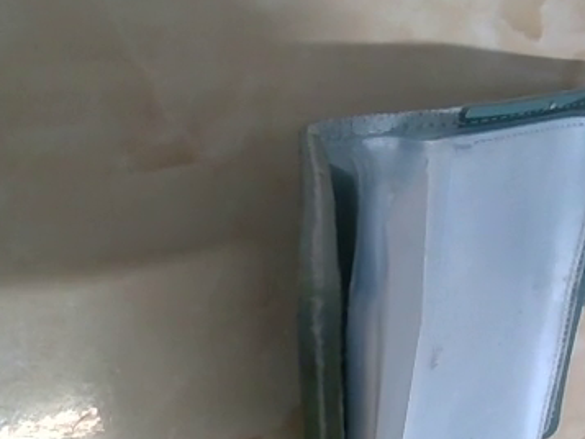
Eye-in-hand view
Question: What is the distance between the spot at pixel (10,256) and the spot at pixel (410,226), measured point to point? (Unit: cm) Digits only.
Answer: 6.9

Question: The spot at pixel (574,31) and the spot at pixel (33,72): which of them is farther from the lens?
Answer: spot at pixel (574,31)

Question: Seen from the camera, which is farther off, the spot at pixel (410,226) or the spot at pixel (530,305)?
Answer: spot at pixel (530,305)

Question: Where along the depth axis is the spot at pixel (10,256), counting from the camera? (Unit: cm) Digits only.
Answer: 11.0

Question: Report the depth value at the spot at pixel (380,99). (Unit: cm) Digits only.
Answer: 13.4

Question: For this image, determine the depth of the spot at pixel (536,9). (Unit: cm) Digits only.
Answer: 14.7

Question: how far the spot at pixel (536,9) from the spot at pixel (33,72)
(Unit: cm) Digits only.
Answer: 10.7

